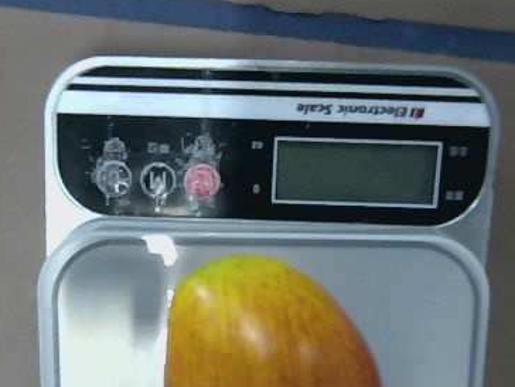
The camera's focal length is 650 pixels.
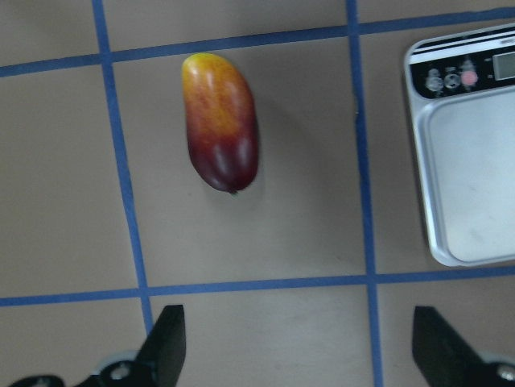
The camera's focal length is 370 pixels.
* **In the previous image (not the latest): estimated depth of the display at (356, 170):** 226mm.
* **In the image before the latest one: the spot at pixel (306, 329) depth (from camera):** 171mm.
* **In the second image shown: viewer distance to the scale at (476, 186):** 332mm.
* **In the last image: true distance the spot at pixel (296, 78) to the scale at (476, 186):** 188mm.
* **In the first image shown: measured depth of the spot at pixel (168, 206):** 224mm.
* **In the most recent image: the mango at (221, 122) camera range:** 308mm.
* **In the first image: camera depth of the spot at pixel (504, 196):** 257mm.
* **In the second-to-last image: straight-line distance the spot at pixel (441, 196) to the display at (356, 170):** 31mm.
